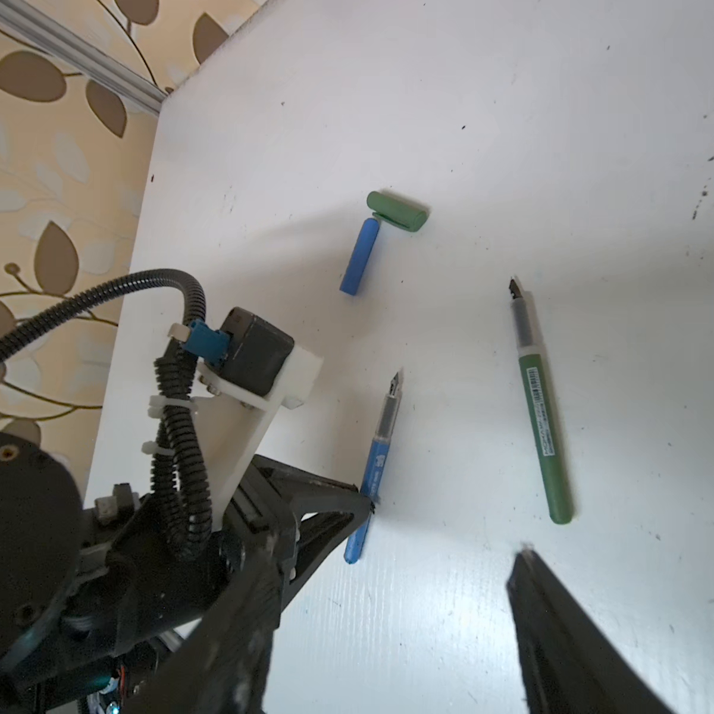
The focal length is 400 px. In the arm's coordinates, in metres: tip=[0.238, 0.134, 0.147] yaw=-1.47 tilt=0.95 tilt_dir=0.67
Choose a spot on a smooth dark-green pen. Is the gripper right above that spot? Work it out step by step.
Smooth dark-green pen: at (540, 420)
Going straight down, the gripper lands at: (553, 521)
Offset right in the picture: about 0.001 m
Offset up in the picture: about 0.045 m
Picture right, in the arm's axes = (cos(yaw), sin(yaw)) = (cos(-1.47), sin(-1.47)) = (0.101, -0.995)
Picture up, in the arm's axes = (-sin(yaw), cos(yaw)) = (0.995, 0.101)
Move = offset right * picture right + offset up * picture up = 0.001 * (0.101, -0.995) + 0.045 * (0.995, 0.101) = (0.045, 0.004) m
New position = tip + move = (0.238, 0.134) + (0.045, 0.004) = (0.283, 0.138) m
Distance to move = sqrt(0.045^2 + 0.004^2) = 0.045 m
Lined up (within 0.02 m)? 0.045 >= 0.02, so no
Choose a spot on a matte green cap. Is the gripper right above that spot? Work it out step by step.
Matte green cap: at (398, 210)
Going straight down, the gripper lands at: (553, 521)
Offset right in the picture: about -0.084 m
Offset up in the picture: about 0.195 m
Picture right, in the arm's axes = (cos(yaw), sin(yaw)) = (cos(-1.47), sin(-1.47)) = (0.101, -0.995)
Picture up, in the arm's axes = (-sin(yaw), cos(yaw)) = (0.995, 0.101)
Move = offset right * picture right + offset up * picture up = -0.084 * (0.101, -0.995) + 0.195 * (0.995, 0.101) = (0.186, 0.103) m
New position = tip + move = (0.238, 0.134) + (0.186, 0.103) = (0.424, 0.237) m
Distance to move = sqrt(0.186^2 + 0.103^2) = 0.213 m
Lined up (within 0.02 m)? 0.213 >= 0.02, so no
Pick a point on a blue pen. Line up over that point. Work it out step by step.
Blue pen: at (382, 442)
Going straight down, the gripper lands at: (553, 521)
Offset right in the picture: about -0.109 m
Offset up in the picture: about 0.040 m
Picture right, in the arm's axes = (cos(yaw), sin(yaw)) = (cos(-1.47), sin(-1.47)) = (0.101, -0.995)
Picture up, in the arm's axes = (-sin(yaw), cos(yaw)) = (0.995, 0.101)
Move = offset right * picture right + offset up * picture up = -0.109 * (0.101, -0.995) + 0.040 * (0.995, 0.101) = (0.029, 0.112) m
New position = tip + move = (0.238, 0.134) + (0.029, 0.112) = (0.267, 0.246) m
Distance to move = sqrt(0.029^2 + 0.112^2) = 0.116 m
Lined up before moving (within 0.02 m)? 0.116 >= 0.02, so no
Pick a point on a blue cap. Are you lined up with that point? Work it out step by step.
Blue cap: at (360, 257)
Going straight down, the gripper lands at: (553, 521)
Offset right in the picture: about -0.125 m
Offset up in the picture: about 0.174 m
Picture right, in the arm's axes = (cos(yaw), sin(yaw)) = (cos(-1.47), sin(-1.47)) = (0.101, -0.995)
Picture up, in the arm's axes = (-sin(yaw), cos(yaw)) = (0.995, 0.101)
Move = offset right * picture right + offset up * picture up = -0.125 * (0.101, -0.995) + 0.174 * (0.995, 0.101) = (0.161, 0.142) m
New position = tip + move = (0.238, 0.134) + (0.161, 0.142) = (0.399, 0.276) m
Distance to move = sqrt(0.161^2 + 0.142^2) = 0.215 m
Lined up (within 0.02 m)? 0.215 >= 0.02, so no
